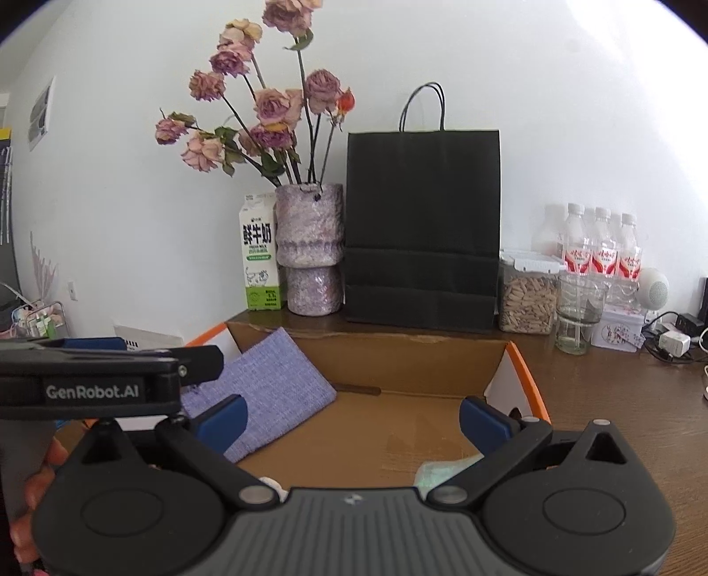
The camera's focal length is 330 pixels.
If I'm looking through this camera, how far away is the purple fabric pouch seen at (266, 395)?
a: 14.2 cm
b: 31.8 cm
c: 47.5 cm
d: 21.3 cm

b

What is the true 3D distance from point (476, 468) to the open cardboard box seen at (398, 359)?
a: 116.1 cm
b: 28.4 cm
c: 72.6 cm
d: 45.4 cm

b

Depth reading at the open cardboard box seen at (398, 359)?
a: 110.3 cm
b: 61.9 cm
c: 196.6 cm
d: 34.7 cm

d

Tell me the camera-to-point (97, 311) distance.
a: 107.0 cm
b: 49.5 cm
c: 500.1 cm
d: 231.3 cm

a

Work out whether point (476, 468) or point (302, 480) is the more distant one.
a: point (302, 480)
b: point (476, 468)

a

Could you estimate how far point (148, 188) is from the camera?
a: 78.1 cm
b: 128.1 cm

a

